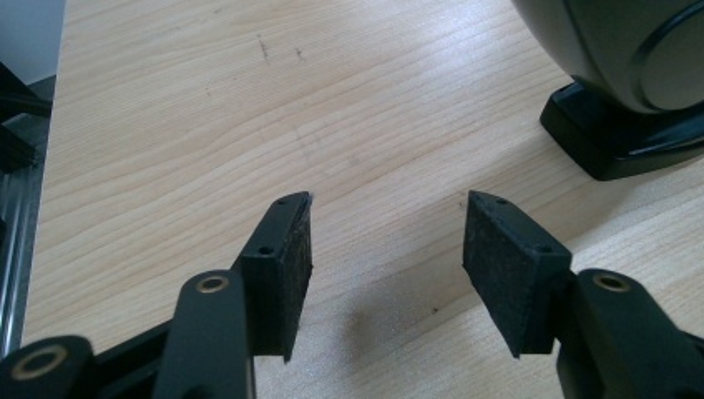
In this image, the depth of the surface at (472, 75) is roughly 7.9 in.
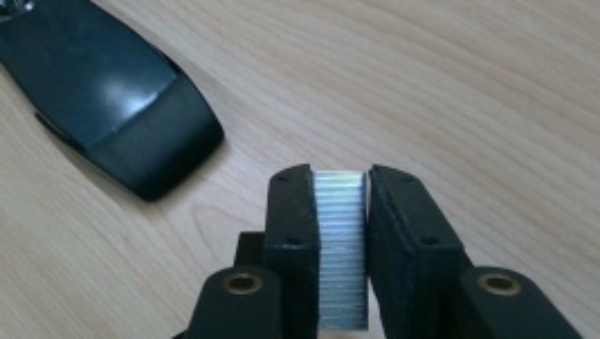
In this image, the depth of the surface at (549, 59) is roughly 7.7 in.
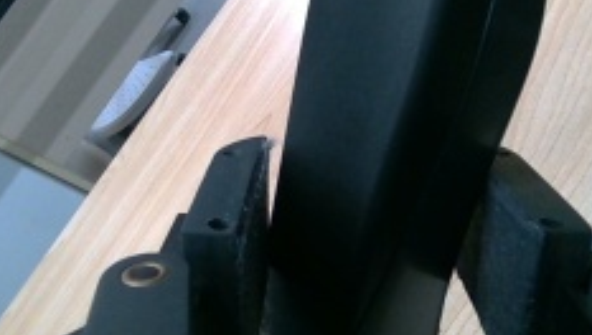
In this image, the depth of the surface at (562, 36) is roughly 10.0 in.
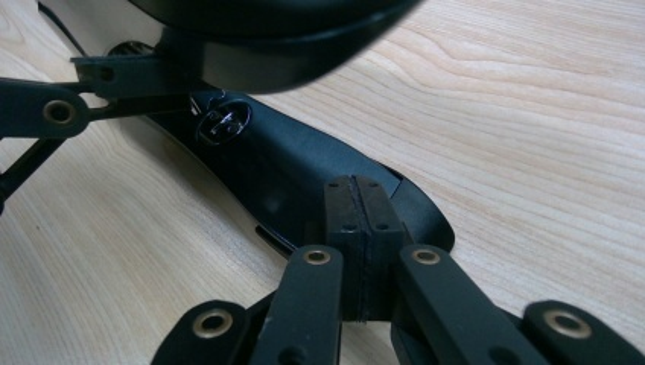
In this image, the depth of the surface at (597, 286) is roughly 4.1 in.
